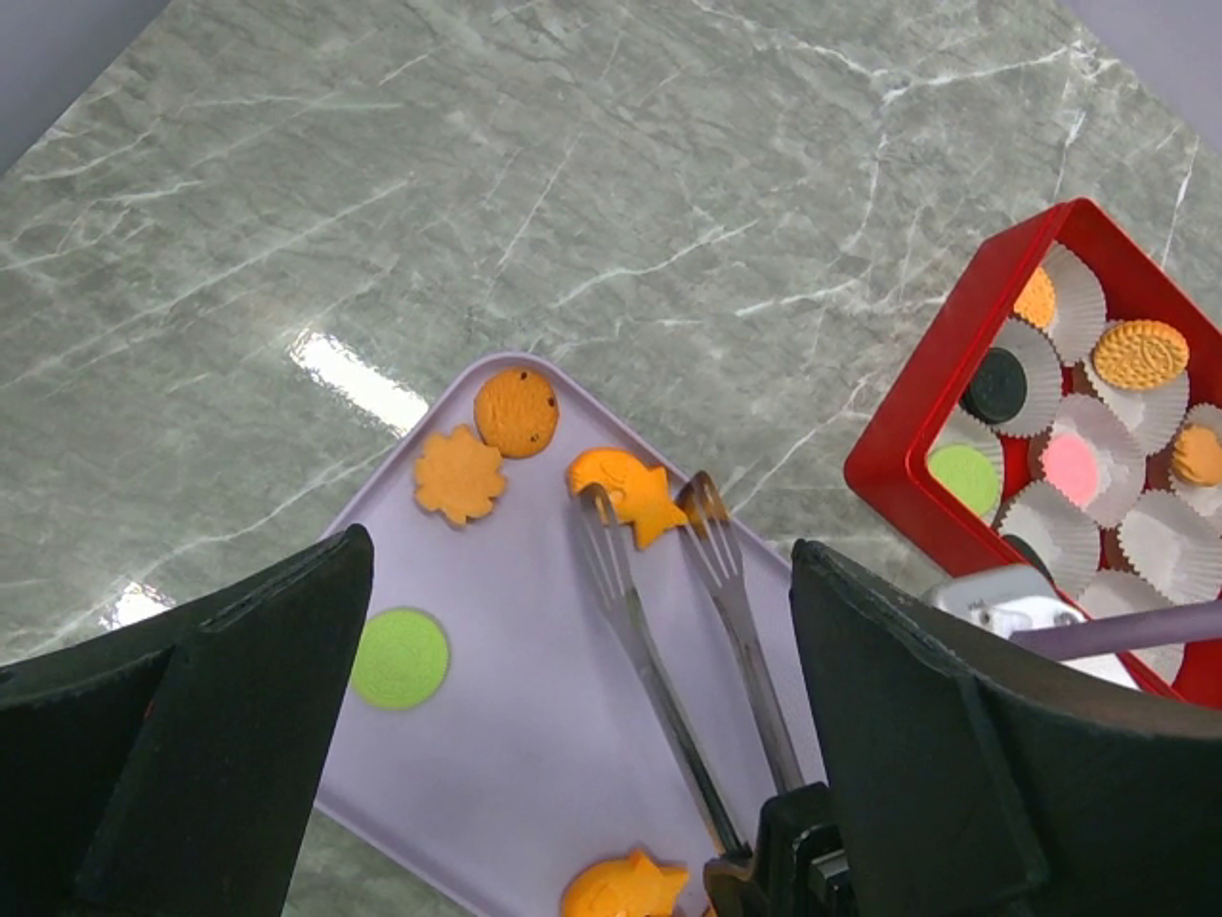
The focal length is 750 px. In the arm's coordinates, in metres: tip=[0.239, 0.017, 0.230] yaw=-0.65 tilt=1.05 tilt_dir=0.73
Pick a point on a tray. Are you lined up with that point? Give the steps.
Tray: pixel (531, 772)
Where the gripper would land if lowered vertically: (455, 557)
Gap right in the image: about 0.040 m
Gap up in the image: about -0.101 m
Image right, in the arm's axes = (cos(yaw), sin(yaw)) = (cos(-0.65), sin(-0.65)) = (0.796, -0.605)
Image up, in the arm's axes = (-sin(yaw), cos(yaw)) = (0.605, 0.796)
Move = gap right * image right + gap up * image up = 0.040 * (0.796, -0.605) + (-0.101) * (0.605, 0.796) = (-0.029, -0.105) m
New position = tip + move = (0.239, 0.017) + (-0.029, -0.105) = (0.210, -0.088) m
Length of the move = sqrt((-0.029)^2 + (-0.105)^2) = 0.109 m
Lined up (within 0.02 m)? 0.109 >= 0.02, so no
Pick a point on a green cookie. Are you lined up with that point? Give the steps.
Green cookie: pixel (401, 667)
Where the gripper would land if lowered vertically: (455, 557)
Gap right in the image: about -0.022 m
Gap up in the image: about -0.050 m
Image right, in the arm's axes = (cos(yaw), sin(yaw)) = (cos(-0.65), sin(-0.65)) = (0.796, -0.605)
Image up, in the arm's axes = (-sin(yaw), cos(yaw)) = (0.605, 0.796)
Move = gap right * image right + gap up * image up = -0.022 * (0.796, -0.605) + (-0.050) * (0.605, 0.796) = (-0.048, -0.026) m
New position = tip + move = (0.239, 0.017) + (-0.048, -0.026) = (0.191, -0.009) m
Length of the move = sqrt((-0.048)^2 + (-0.026)^2) = 0.055 m
Lined up (within 0.02 m)? 0.055 >= 0.02, so no
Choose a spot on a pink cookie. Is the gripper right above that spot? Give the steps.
Pink cookie: pixel (1072, 469)
Where the gripper would land if lowered vertically: (455, 557)
Gap right in the image: about 0.366 m
Gap up in the image: about 0.060 m
Image right, in the arm's axes = (cos(yaw), sin(yaw)) = (cos(-0.65), sin(-0.65)) = (0.796, -0.605)
Image up, in the arm's axes = (-sin(yaw), cos(yaw)) = (0.605, 0.796)
Move = gap right * image right + gap up * image up = 0.366 * (0.796, -0.605) + 0.060 * (0.605, 0.796) = (0.328, -0.174) m
New position = tip + move = (0.239, 0.017) + (0.328, -0.174) = (0.567, -0.157) m
Length of the move = sqrt(0.328^2 + (-0.174)^2) = 0.371 m
Lined up (within 0.02 m)? 0.371 >= 0.02, so no
